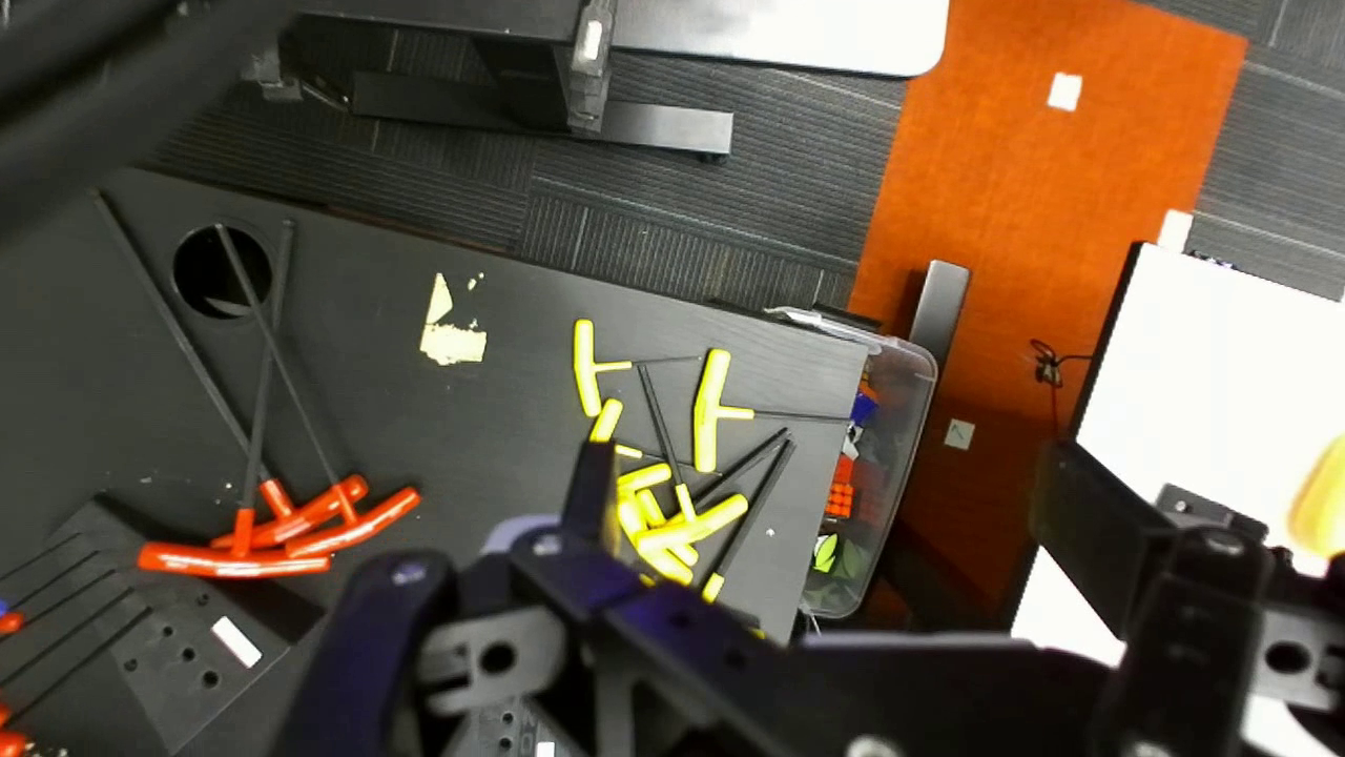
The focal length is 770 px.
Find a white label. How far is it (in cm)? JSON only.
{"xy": [235, 639], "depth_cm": 60.4}
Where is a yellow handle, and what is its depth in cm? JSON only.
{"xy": [585, 369], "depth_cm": 63.8}
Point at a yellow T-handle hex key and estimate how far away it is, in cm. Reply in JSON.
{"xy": [707, 413], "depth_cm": 65.2}
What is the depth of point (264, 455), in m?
0.633
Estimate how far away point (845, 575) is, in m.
1.314
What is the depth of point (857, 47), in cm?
44.2
